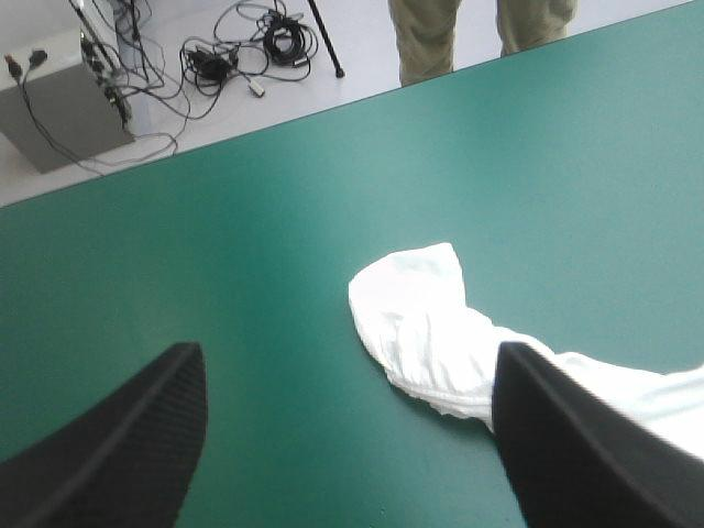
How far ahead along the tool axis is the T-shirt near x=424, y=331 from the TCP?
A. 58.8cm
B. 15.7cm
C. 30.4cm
C. 30.4cm

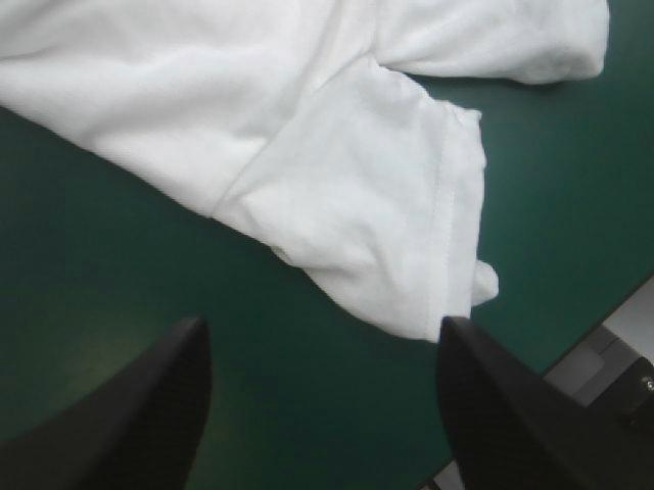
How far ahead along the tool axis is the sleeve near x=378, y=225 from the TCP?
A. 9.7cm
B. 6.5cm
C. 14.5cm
A. 9.7cm

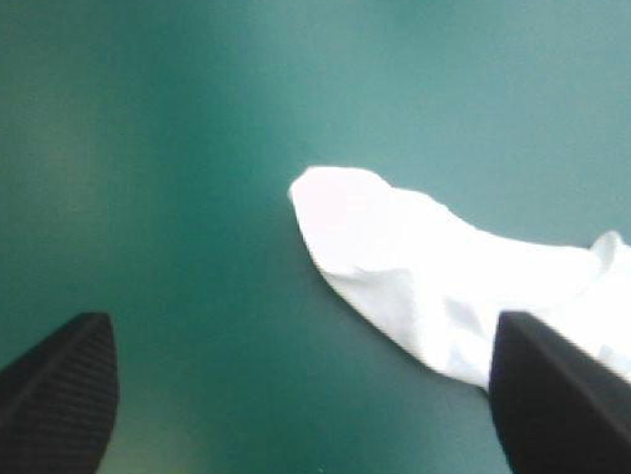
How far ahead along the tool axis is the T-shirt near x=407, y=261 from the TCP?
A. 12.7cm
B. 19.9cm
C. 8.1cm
B. 19.9cm

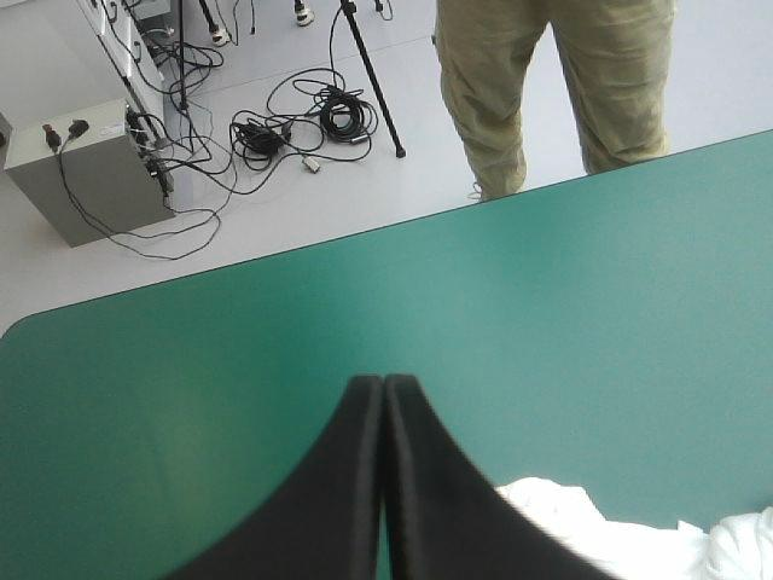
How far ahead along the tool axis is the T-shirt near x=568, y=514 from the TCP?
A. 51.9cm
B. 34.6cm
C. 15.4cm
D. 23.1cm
D. 23.1cm

